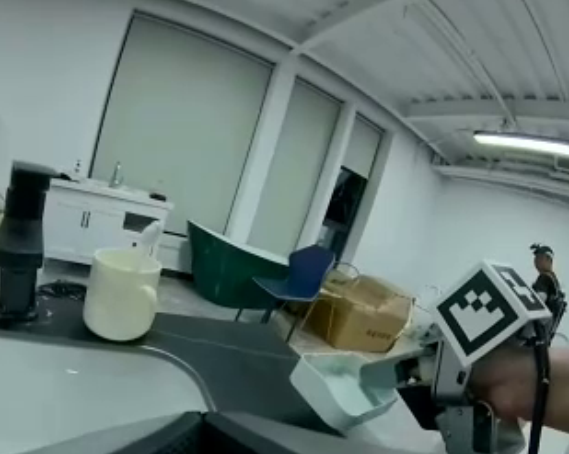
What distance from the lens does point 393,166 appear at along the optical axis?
4.195 metres

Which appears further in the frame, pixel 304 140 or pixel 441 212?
pixel 441 212

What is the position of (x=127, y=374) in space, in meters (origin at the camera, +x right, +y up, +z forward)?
(-0.150, -0.145, 0.219)

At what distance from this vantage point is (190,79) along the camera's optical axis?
2701 mm

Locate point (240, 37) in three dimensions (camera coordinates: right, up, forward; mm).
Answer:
(-362, 2083, 2842)

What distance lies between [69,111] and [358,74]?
10.384 feet

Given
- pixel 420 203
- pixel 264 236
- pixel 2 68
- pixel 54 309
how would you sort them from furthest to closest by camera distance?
1. pixel 420 203
2. pixel 264 236
3. pixel 2 68
4. pixel 54 309

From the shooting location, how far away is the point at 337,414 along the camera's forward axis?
0.245 m

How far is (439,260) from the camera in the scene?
15.989 feet

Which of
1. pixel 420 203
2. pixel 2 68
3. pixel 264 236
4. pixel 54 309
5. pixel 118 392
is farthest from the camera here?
pixel 420 203

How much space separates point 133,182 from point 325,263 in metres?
1.980

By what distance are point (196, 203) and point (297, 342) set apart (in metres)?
1.792

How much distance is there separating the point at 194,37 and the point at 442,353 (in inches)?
132.55

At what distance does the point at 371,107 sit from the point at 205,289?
10.587ft

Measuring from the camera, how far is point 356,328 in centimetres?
258.4

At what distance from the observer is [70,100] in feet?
6.639

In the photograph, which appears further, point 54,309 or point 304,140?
point 304,140

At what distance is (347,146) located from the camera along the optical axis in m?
3.784

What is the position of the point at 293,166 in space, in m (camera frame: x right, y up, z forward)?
(0.125, 0.754, 3.574)

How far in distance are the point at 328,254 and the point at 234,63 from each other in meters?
2.278

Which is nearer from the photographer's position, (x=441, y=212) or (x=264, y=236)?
(x=264, y=236)

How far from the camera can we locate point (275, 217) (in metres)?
3.563

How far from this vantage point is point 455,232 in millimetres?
4729
